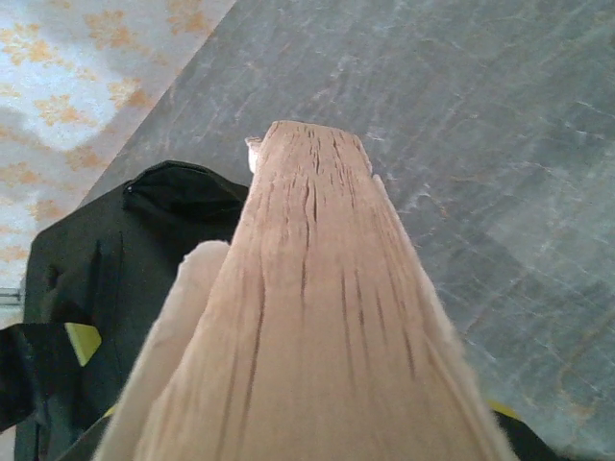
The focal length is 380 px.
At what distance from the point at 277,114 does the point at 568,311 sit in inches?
12.08

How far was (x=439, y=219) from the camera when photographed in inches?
10.83

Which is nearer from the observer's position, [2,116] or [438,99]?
[438,99]

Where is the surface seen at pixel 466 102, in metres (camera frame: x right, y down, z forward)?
(0.115, -0.093, 0.278)

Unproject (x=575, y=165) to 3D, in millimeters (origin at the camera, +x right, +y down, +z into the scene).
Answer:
(164, -38, 231)

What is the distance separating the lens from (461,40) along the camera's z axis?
0.944 feet

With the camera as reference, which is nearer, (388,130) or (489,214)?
(489,214)

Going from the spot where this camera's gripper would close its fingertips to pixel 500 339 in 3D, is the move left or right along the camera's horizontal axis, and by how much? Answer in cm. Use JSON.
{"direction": "right", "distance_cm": 12.0}

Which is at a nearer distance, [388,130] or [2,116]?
[388,130]

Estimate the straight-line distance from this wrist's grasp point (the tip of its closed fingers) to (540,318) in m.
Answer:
0.195

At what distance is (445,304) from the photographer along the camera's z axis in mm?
263

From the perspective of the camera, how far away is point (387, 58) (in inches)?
12.80

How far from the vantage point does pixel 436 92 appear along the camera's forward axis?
293 millimetres

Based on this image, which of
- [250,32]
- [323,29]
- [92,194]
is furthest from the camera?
[92,194]

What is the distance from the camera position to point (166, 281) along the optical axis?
0.308 metres

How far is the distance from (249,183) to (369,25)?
7.57 inches

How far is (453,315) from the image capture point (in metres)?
0.258

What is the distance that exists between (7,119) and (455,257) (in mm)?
583

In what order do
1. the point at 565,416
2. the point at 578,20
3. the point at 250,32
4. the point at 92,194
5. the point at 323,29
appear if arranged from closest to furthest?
the point at 565,416
the point at 578,20
the point at 323,29
the point at 250,32
the point at 92,194

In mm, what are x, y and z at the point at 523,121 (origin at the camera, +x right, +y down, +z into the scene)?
(144, -72, 253)

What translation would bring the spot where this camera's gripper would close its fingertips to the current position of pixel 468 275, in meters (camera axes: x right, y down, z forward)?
(0.107, -0.002, 0.163)

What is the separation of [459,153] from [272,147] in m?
0.196

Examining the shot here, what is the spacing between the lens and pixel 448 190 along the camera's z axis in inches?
10.81

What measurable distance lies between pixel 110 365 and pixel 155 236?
0.111 m

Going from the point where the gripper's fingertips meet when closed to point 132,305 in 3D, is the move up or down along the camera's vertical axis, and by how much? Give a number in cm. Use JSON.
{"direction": "down", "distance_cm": 3.1}

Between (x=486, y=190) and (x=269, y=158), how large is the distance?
0.196 metres

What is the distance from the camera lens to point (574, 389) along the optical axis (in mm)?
212
